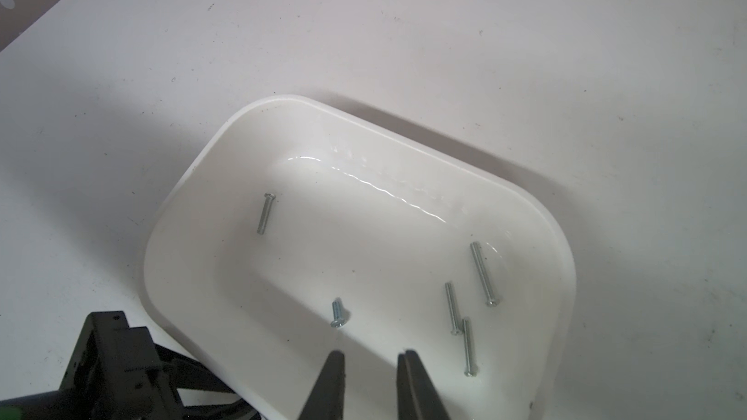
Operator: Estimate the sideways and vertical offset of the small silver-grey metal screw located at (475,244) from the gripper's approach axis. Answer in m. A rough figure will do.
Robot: 0.08 m to the right; 0.05 m down
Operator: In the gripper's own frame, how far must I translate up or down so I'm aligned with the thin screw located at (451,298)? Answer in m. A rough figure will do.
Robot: 0.08 m down
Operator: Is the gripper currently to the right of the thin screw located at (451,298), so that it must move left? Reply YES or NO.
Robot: NO
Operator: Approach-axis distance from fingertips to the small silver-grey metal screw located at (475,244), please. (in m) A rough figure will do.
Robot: 0.13 m
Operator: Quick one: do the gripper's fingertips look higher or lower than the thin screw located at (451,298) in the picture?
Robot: lower
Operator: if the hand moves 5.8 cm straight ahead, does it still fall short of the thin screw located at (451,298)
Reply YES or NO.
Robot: YES
